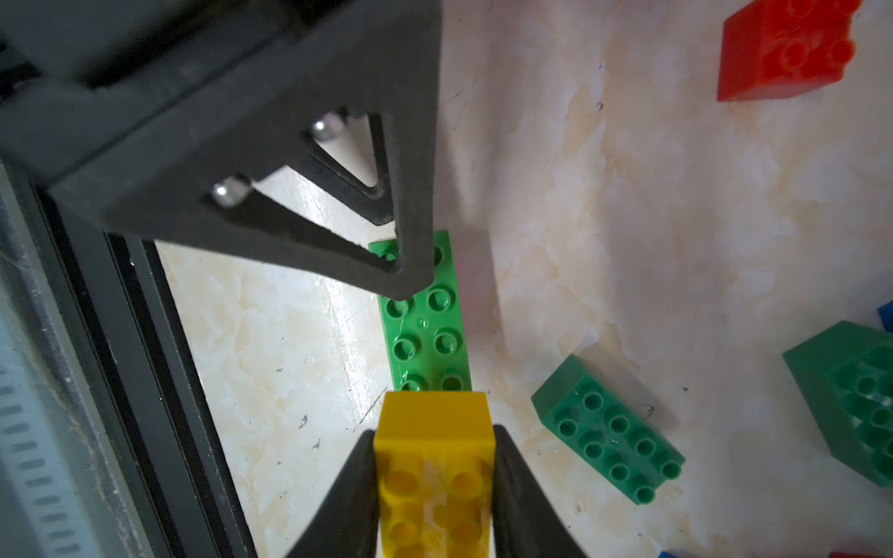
Prompt: Any idea how wide the small green brick at [578, 408] is? Roughly is fine.
Response: 30 mm

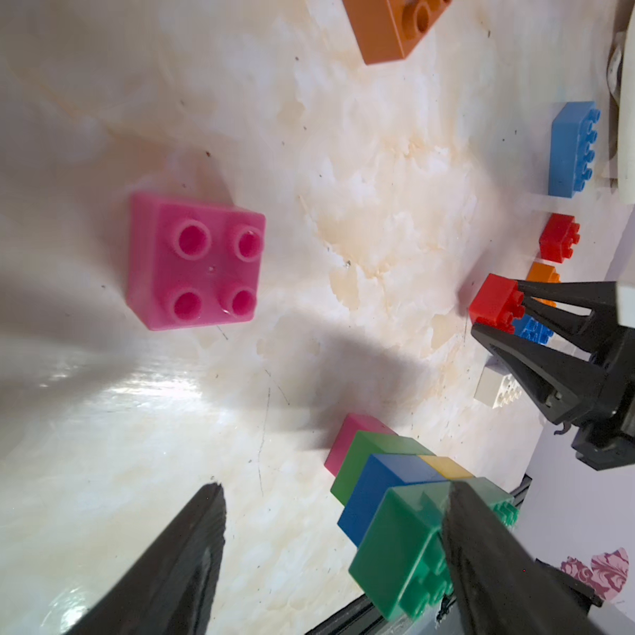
Prompt: Any idea how wide the red two-by-two brick at [495, 309] is? Roughly is fine.
Response: 36 mm

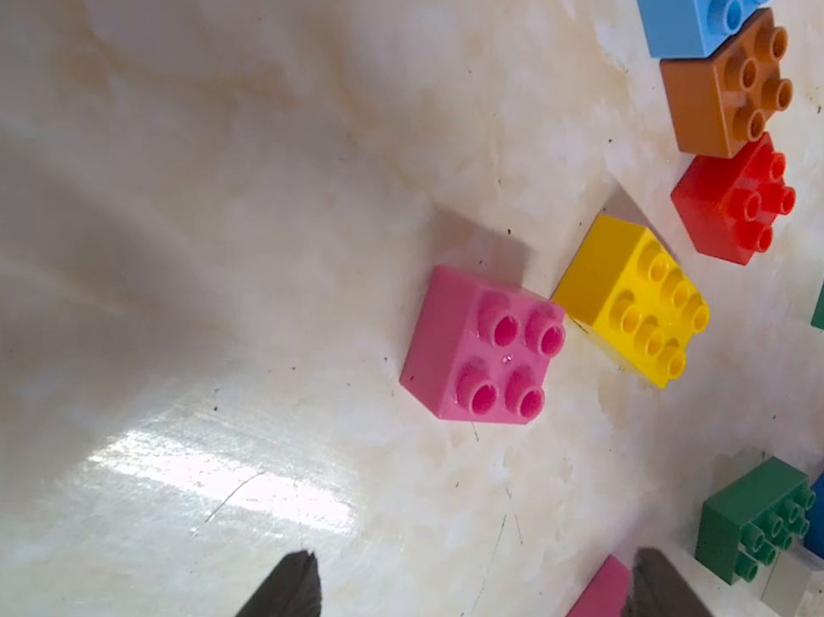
Prompt: Any idea how wide the yellow brick at [626, 292] is? Roughly is fine.
Response: 31 mm

